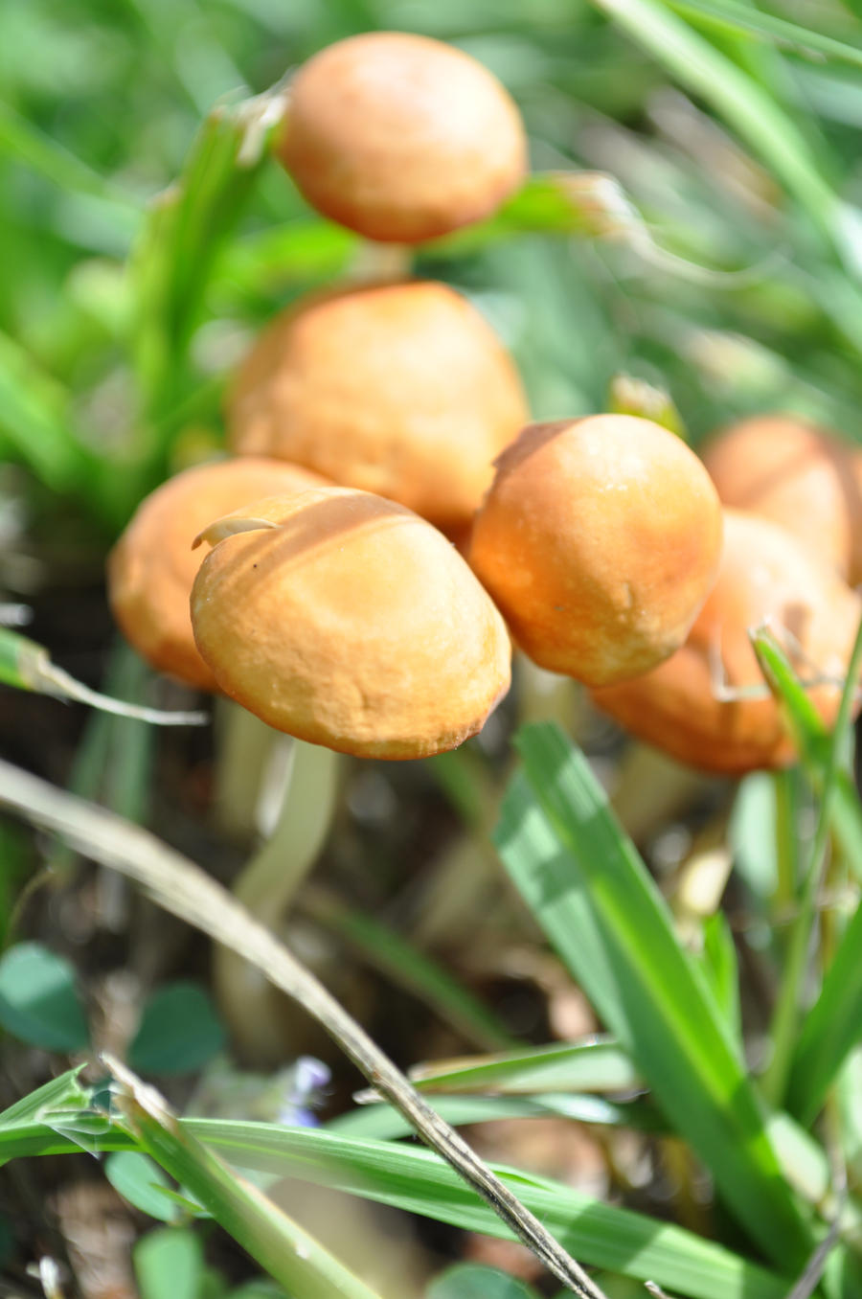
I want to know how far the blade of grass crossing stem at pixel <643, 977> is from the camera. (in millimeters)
127 mm.

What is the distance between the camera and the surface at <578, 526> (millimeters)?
111 mm.

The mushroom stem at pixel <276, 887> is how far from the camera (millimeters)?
142 mm.

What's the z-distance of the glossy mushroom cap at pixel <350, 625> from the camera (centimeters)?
10.5 cm.

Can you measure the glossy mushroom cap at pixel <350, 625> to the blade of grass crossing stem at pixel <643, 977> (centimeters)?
4.1 cm.

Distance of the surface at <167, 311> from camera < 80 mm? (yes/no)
No.

